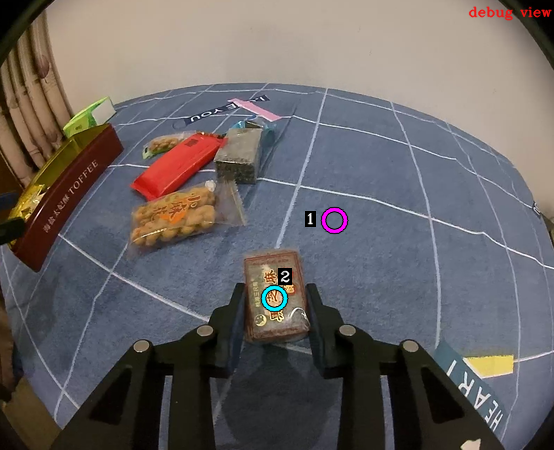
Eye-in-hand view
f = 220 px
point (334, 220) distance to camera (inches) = 6
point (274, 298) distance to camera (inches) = 4
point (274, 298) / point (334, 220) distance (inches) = 3
